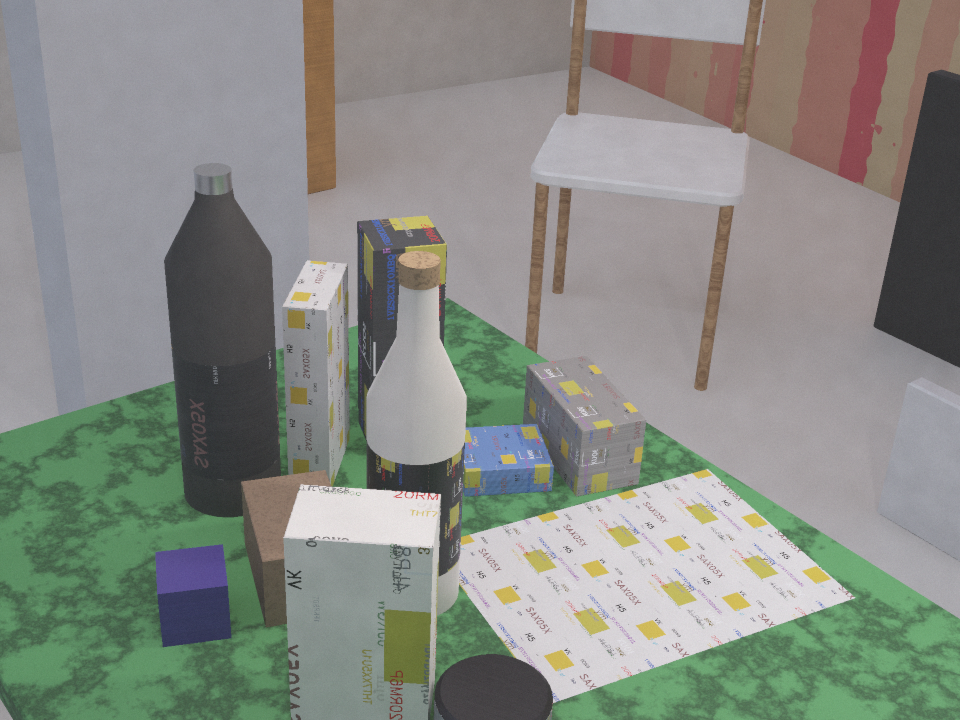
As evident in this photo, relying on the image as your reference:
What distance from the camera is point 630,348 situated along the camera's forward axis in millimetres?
2931

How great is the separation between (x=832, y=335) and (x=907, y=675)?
6.966 feet

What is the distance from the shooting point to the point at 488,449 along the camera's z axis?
1.194 meters

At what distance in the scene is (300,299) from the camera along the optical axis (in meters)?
1.092

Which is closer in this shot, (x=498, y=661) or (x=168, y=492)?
(x=498, y=661)

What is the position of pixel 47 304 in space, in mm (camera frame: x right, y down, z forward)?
(-828, -106, 2434)

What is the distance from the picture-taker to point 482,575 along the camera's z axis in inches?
42.37

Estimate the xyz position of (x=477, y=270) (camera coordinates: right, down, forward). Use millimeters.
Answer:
(-6, -230, 3265)

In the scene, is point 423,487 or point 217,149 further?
point 217,149

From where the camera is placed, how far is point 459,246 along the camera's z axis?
3.392 metres

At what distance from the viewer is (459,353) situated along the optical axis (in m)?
1.415

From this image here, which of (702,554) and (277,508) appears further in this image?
(702,554)

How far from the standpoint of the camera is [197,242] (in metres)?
1.020

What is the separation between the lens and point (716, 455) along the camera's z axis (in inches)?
100.44

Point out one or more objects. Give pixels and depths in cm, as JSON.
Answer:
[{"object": "box", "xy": [317, 368], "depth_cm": 110.6}]

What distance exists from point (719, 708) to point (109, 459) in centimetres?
61.0

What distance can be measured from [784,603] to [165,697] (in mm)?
503

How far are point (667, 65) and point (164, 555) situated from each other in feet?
12.653
